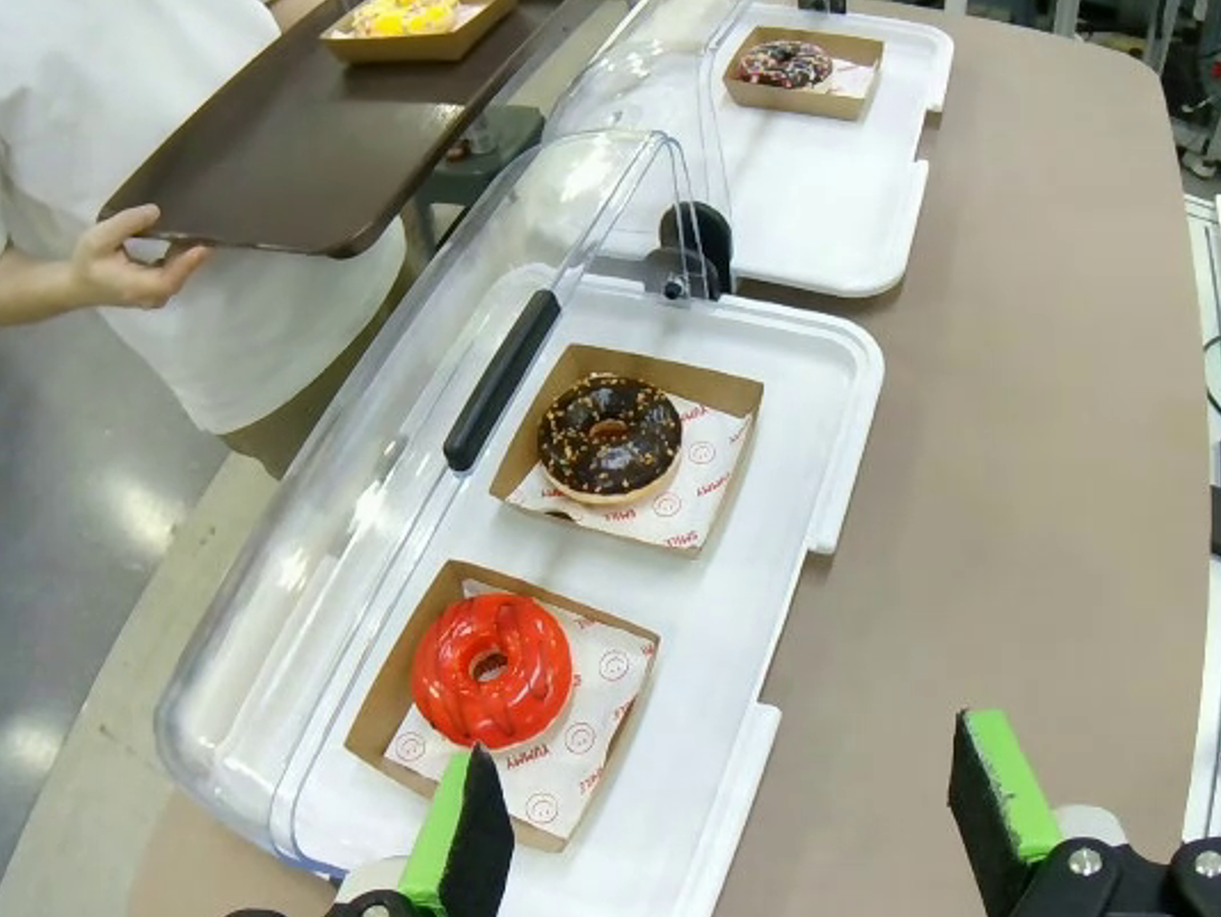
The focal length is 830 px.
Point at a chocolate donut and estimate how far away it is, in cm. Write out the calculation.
Position in the image: (611, 433)
Endpoints: (538, 439), (680, 439)
Apparent span = 680 - 538 = 142 px
Actual span ≈ 9.1 cm
Distance from the camera = focal length × actual span / apparent span = 830 × 9.1 / 142 = 53.2 cm
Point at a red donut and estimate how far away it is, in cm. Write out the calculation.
Position in the image: (474, 703)
Endpoints: (412, 672), (570, 672)
Apparent span = 570 - 412 = 158 px
Actual span ≈ 9.0 cm
Distance from the camera = focal length × actual span / apparent span = 830 × 9.0 / 158 = 47.3 cm
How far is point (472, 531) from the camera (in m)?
0.52
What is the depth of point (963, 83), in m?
0.75
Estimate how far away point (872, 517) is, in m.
0.51
